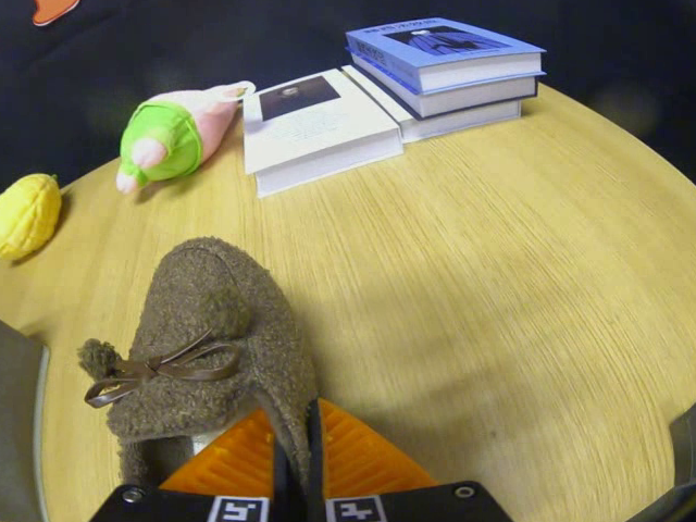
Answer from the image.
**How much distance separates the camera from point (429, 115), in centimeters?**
33.1 centimeters

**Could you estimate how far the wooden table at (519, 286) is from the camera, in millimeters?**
222 millimeters

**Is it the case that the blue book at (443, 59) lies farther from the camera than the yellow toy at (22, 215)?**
no

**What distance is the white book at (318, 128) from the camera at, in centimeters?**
36.1 centimeters

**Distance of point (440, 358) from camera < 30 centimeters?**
yes

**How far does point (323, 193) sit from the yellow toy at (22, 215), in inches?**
18.8 inches

